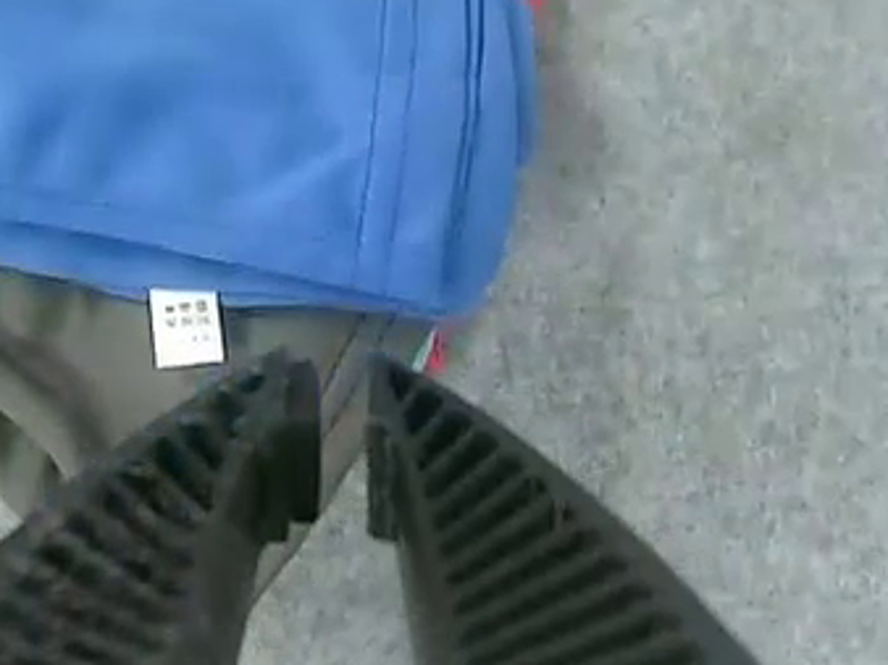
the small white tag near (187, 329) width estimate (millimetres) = 15
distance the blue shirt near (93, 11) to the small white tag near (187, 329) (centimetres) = 7.0
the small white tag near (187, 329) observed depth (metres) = 0.252
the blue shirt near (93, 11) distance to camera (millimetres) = 250
